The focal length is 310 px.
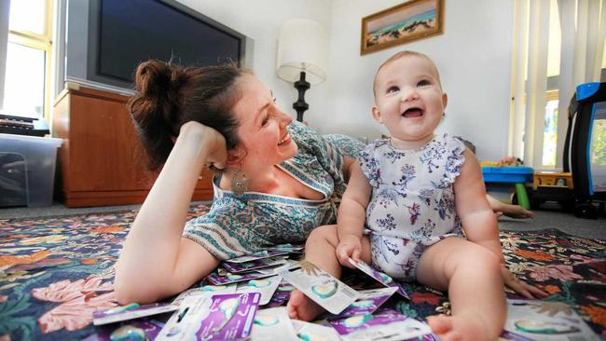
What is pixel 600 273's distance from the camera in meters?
0.69

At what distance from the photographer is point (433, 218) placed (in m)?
0.58

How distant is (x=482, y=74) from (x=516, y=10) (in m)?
0.51

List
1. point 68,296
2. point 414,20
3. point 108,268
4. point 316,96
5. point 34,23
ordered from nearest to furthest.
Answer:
point 68,296, point 108,268, point 34,23, point 414,20, point 316,96

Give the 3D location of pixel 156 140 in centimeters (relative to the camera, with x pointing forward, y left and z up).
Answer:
(72, 34, 7)

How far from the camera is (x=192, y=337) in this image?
0.37 m

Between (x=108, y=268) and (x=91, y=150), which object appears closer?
(x=108, y=268)

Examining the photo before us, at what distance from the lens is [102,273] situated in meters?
0.66

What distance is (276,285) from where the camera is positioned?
532mm

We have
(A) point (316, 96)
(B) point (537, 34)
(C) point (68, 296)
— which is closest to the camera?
(C) point (68, 296)

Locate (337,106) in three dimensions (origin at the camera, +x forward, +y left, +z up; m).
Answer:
(3.46, -0.39, 0.72)

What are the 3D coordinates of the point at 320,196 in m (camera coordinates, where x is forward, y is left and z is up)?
(0.84, -0.05, -0.07)

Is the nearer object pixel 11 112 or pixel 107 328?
pixel 107 328

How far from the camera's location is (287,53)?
2.72 m

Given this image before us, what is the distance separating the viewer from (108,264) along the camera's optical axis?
73 cm

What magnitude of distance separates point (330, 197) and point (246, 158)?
297mm

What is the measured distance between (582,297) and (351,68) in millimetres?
3130

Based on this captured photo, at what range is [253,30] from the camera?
9.51 ft

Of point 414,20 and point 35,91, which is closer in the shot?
point 35,91

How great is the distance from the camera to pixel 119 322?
42 cm

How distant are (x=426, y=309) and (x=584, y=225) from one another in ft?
4.76

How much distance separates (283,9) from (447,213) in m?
3.14

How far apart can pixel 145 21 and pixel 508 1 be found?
272cm
